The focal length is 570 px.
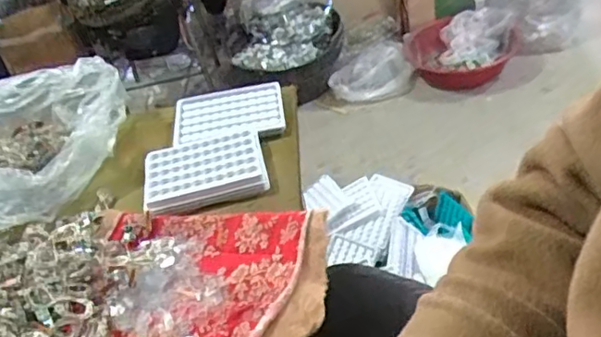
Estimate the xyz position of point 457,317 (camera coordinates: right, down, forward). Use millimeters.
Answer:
(76, 72, 281)

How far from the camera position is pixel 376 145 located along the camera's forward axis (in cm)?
169.7

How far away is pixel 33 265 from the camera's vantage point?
0.448 m

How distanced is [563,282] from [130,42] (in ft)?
6.028

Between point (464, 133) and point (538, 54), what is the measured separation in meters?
0.349

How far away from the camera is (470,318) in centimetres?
27.7

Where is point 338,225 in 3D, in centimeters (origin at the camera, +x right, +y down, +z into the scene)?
(7.1, 10.7, 107.4)

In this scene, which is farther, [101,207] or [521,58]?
[521,58]

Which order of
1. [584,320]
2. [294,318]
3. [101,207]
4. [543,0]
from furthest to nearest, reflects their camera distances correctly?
[543,0] > [101,207] > [294,318] > [584,320]

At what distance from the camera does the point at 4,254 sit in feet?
1.644

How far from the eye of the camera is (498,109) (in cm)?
172.5

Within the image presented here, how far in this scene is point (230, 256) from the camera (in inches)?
19.60

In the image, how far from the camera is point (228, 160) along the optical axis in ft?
1.933

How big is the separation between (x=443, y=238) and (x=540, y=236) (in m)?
0.742

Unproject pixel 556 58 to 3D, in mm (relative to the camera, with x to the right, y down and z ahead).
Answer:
(772, -332, 1785)

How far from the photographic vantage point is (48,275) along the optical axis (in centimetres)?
45.8

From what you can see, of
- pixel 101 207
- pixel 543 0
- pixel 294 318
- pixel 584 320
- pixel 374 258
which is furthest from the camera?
pixel 543 0

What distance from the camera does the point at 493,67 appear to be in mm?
1794

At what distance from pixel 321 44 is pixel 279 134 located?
1.305 metres

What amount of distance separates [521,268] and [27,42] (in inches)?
93.82

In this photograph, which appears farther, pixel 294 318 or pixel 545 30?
pixel 545 30

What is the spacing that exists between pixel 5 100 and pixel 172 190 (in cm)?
23.3

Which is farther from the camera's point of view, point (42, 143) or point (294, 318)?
point (42, 143)
